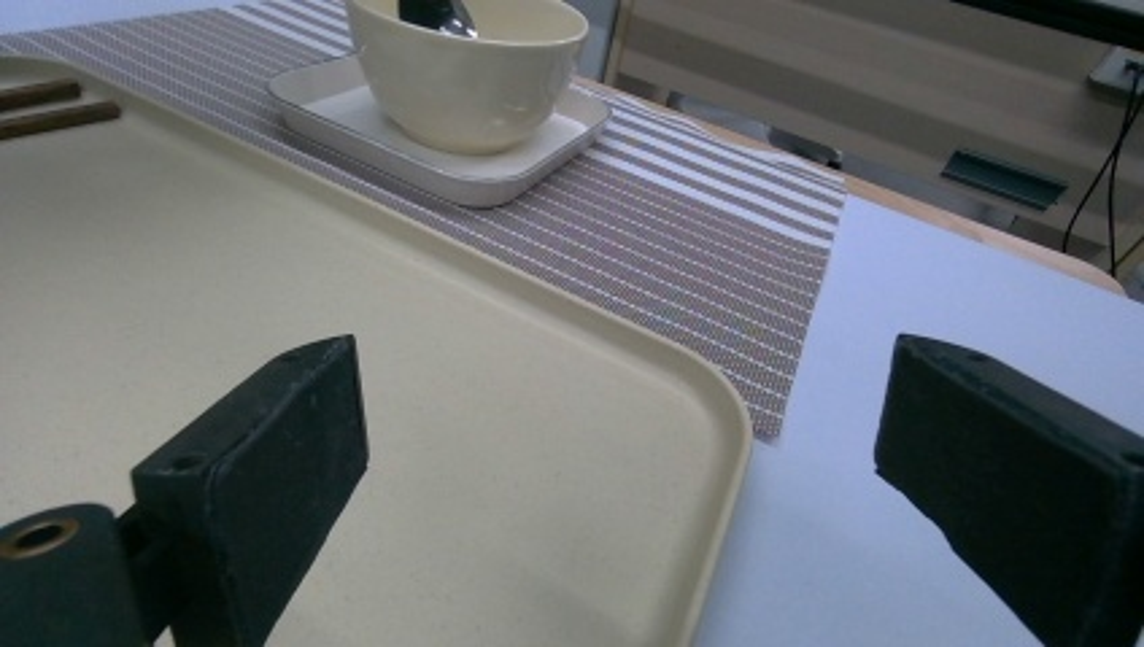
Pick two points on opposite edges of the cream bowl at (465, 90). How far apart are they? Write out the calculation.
Actual size ≈ 9.8 cm
Opposite edges: (365, 76), (570, 76)
Apparent size = 570 - 365 = 205 px
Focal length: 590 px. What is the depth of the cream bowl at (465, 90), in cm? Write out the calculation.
Depth = focal length × actual size / apparent size = 590 × 9.8 / 205 = 28.2 cm
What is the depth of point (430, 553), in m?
0.145
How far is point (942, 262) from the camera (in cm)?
32.4
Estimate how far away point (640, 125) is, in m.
0.395
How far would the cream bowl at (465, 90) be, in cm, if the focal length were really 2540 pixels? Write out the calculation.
Depth = focal length × actual size / apparent size = 2540 × 9.8 / 205 = 121.4 cm
